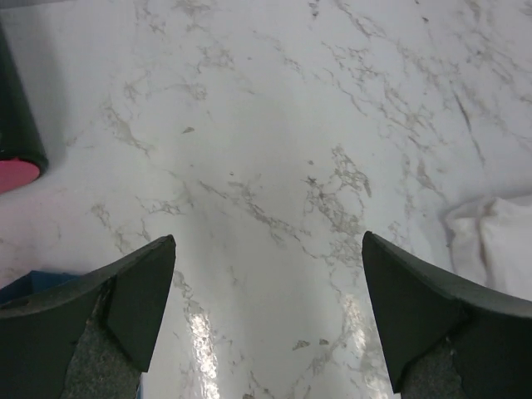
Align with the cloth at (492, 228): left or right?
right
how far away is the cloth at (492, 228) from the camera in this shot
28.5 cm
